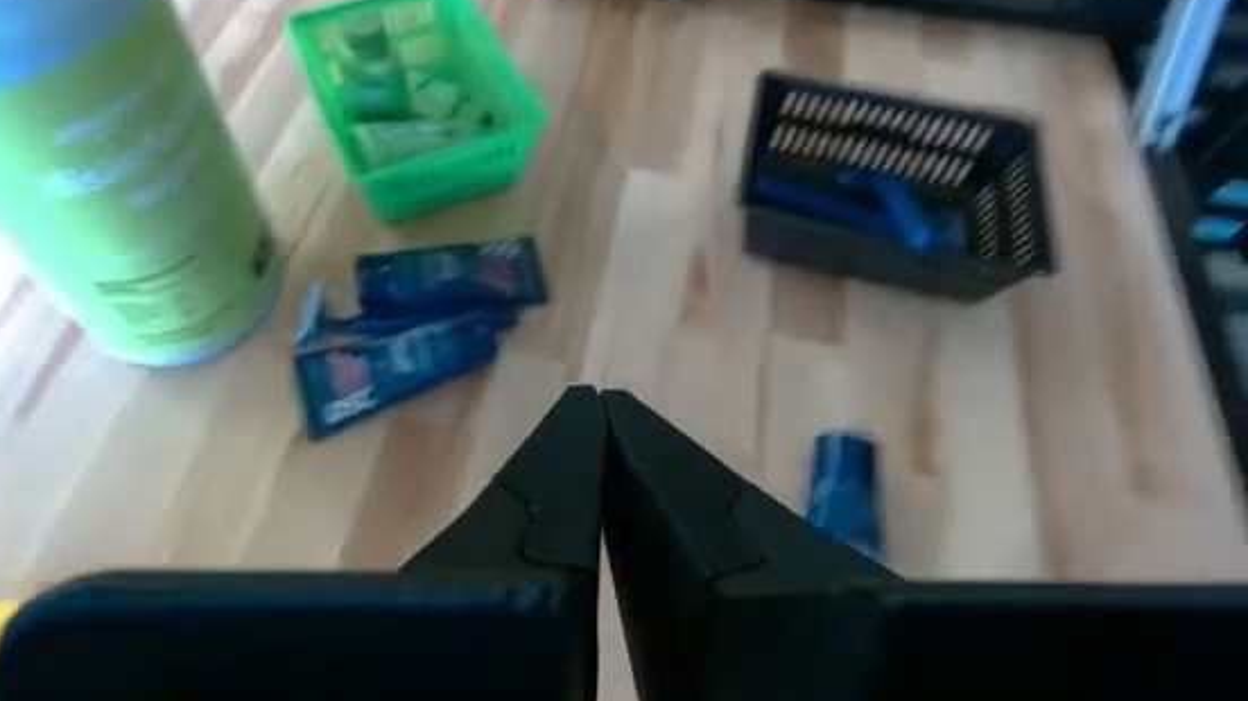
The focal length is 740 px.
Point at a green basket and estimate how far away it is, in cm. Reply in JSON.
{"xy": [442, 37], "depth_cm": 48.8}
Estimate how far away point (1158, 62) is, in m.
0.47
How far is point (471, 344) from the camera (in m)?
0.37
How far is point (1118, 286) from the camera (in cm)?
41.1
